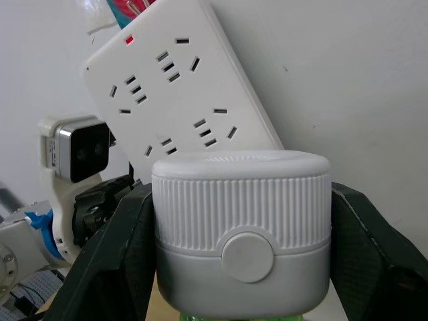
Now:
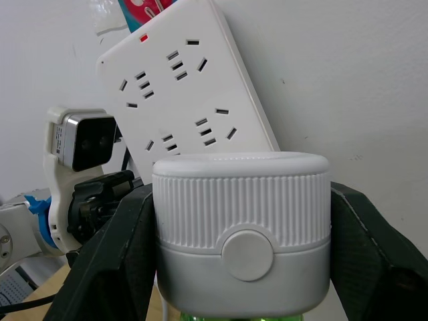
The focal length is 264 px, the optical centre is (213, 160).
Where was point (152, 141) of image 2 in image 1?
[150, 146]
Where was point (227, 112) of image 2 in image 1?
[226, 111]
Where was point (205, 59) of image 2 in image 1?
[197, 58]
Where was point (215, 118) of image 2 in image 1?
[214, 118]
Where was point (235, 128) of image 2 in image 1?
[235, 127]
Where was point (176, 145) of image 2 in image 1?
[175, 148]
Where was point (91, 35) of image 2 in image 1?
[81, 35]
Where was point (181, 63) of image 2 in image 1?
[172, 63]
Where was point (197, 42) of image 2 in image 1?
[187, 40]
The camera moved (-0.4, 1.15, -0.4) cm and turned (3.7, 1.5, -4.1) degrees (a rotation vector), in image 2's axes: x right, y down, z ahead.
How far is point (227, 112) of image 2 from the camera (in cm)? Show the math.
Match in image 1: (226, 111)
Lens distortion: small
Corrected for the turn = (226, 111) rotated by (-3.7, -1.5, 4.1) degrees = (222, 129)
Parallax in y = 129 - 112 = 17 px
Pixels from centre = 129 - 160 = -31 px
Depth = (focal length * move down - pixels from centre * move ahead) / parallax = (264 * 1.15 - (-31) * (-0.4)) / 17 = (303.6 - 12.4) / 17 = 291.2 / 17 = 17.1 cm
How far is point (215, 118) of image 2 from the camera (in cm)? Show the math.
Match in image 1: (214, 118)
Lens distortion: small
Corrected for the turn = (214, 118) rotated by (-3.7, -1.5, 4.1) degrees = (209, 135)
Parallax in y = 135 - 118 = 17 px
Pixels from centre = 135 - 160 = -25 px
Depth = (focal length * move down - pixels from centre * move ahead) / parallax = (264 * 1.15 - (-25) * (-0.4)) / 17 = (303.6 - 10) / 17 = 293.6 / 17 = 17.3 cm
